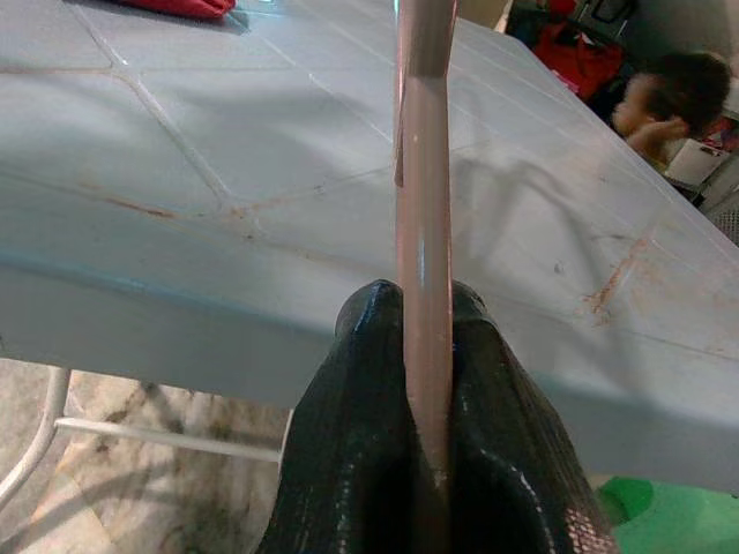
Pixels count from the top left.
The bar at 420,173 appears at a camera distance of 7 cm.
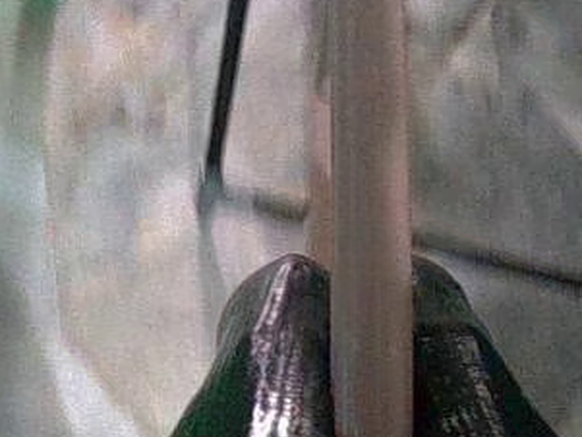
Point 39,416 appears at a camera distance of 69 cm.
